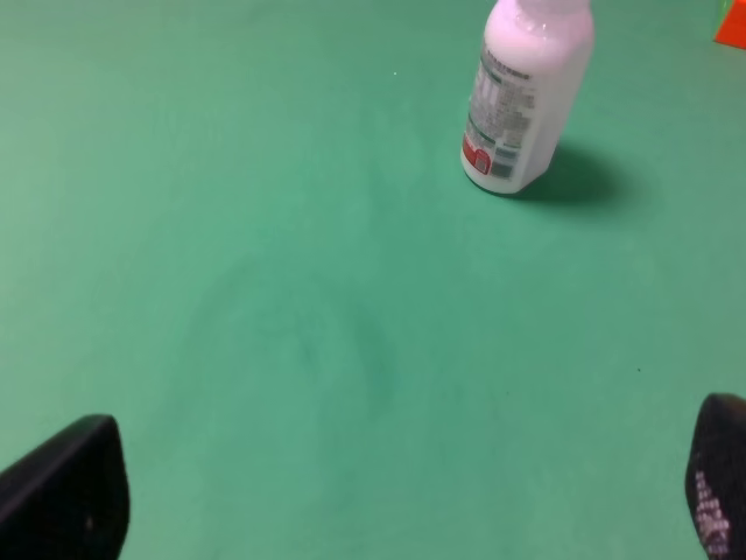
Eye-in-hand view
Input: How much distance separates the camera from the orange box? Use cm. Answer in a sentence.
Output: The camera is separated from the orange box by 53.2 centimetres.
